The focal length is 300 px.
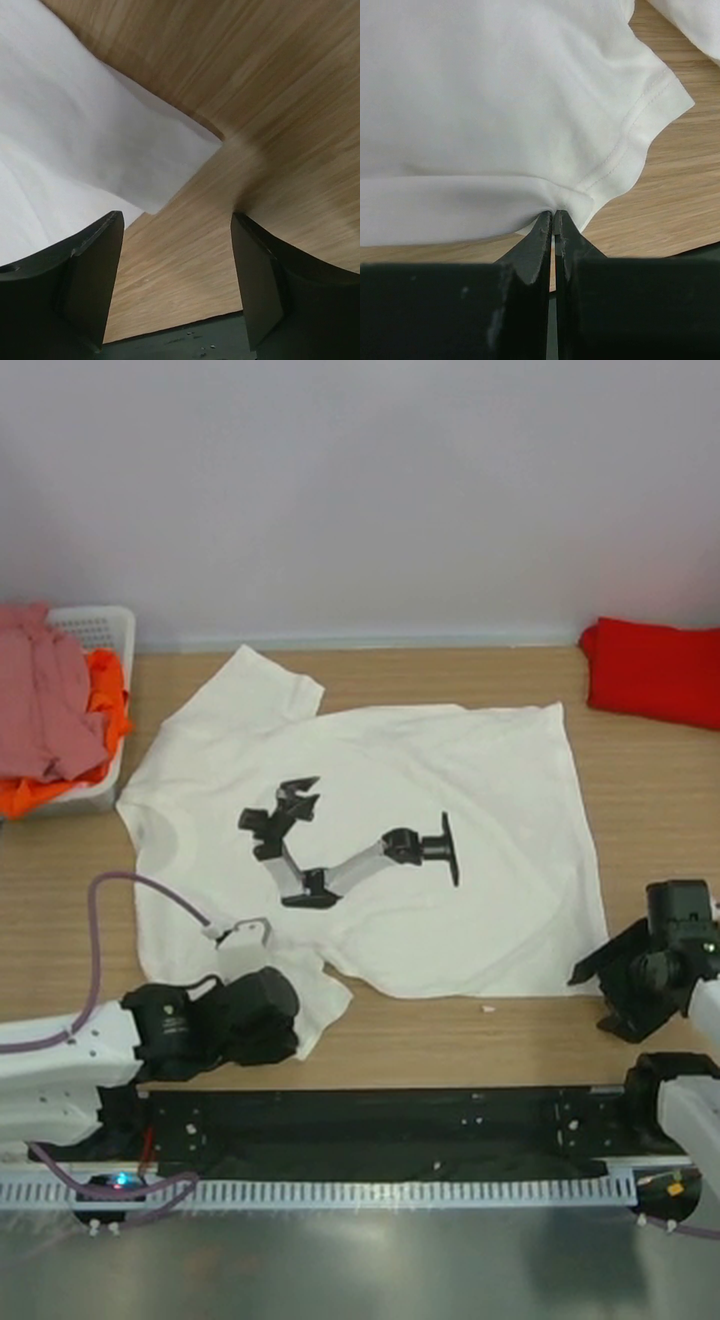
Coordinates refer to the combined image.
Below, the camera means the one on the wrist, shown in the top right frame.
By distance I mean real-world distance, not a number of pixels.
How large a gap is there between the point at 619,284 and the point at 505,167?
0.368 ft

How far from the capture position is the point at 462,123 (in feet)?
0.423

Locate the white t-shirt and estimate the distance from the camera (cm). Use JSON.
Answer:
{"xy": [471, 98], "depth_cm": 12.7}

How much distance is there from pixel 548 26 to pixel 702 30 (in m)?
0.074

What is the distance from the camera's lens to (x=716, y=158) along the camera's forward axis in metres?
0.180

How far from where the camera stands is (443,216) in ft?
0.458

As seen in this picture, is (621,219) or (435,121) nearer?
(435,121)

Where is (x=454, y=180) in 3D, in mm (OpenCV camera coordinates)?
(-38, 0, 135)

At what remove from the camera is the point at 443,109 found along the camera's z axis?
0.410 feet

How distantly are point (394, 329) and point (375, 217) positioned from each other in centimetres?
11.5

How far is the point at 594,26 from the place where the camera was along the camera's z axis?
12.5 centimetres

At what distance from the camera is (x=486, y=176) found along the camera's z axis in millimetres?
138

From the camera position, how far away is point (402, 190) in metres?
0.131

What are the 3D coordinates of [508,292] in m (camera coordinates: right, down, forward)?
(-0.004, 0.013, 0.034)

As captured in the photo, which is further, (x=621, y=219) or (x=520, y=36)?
(x=621, y=219)

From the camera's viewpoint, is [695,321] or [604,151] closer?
[695,321]

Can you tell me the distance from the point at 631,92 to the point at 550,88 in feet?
0.140

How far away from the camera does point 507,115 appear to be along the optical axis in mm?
133
